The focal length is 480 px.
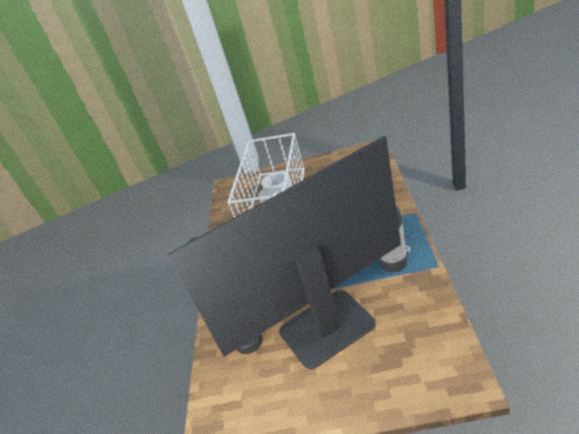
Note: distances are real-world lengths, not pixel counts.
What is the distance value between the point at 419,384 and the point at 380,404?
0.10 m

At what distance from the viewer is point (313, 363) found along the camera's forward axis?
117.7 cm

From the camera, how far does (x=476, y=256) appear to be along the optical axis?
2273 millimetres

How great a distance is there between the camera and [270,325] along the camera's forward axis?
1.14m

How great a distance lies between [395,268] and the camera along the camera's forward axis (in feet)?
4.41

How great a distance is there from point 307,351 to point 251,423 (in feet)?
0.71

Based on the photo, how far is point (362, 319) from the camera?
1.24 meters

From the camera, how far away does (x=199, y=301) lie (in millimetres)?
1004

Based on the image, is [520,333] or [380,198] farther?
[520,333]

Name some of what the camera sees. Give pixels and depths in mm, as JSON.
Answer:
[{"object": "monitor", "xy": [297, 259], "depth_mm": 1077}]

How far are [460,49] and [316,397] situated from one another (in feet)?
5.76

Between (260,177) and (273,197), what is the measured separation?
945 millimetres

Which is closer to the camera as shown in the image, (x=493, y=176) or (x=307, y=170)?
(x=307, y=170)

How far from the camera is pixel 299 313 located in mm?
1325

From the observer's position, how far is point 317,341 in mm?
1224

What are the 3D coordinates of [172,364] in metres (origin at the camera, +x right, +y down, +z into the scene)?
(-0.539, 0.681, 2.212)

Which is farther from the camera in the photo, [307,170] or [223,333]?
[307,170]

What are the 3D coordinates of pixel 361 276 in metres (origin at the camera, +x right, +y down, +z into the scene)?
(0.206, 0.170, 1.375)
